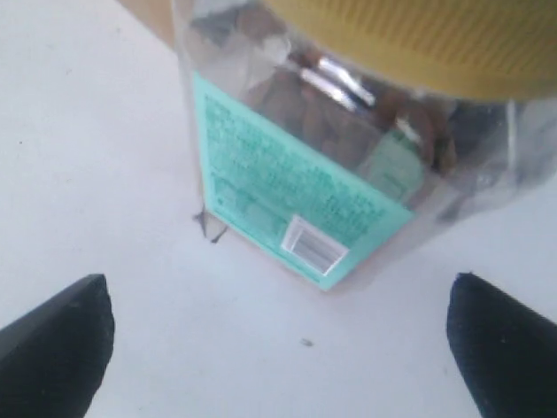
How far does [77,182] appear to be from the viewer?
0.206 metres

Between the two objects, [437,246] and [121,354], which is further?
[437,246]

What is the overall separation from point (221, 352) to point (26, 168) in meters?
0.126

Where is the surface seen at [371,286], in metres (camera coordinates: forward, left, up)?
(0.201, -0.042, -0.035)

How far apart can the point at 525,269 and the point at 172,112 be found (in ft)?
0.620

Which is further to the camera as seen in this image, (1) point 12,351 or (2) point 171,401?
(2) point 171,401

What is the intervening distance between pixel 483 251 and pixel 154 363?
0.513 ft

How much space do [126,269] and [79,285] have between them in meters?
0.088

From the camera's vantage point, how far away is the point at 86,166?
0.688 ft

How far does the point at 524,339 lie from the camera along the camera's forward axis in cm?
8.9

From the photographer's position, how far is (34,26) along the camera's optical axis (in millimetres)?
238

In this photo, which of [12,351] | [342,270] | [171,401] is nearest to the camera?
[12,351]

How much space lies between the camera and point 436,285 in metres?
0.203

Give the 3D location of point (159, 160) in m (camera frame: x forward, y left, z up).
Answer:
(0.214, 0.059, 0.024)

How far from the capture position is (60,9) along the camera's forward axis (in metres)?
0.244

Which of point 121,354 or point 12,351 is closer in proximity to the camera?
point 12,351

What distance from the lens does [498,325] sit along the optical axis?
0.097 metres

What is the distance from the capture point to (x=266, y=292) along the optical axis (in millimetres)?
195

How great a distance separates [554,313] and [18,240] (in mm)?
241

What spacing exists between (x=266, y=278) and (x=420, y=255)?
7.3cm

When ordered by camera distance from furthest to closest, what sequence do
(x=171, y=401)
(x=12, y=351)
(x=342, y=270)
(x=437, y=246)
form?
1. (x=437, y=246)
2. (x=171, y=401)
3. (x=342, y=270)
4. (x=12, y=351)

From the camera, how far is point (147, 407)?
0.175 m

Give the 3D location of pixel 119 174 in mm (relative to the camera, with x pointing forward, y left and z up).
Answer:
(210, 76, 17)
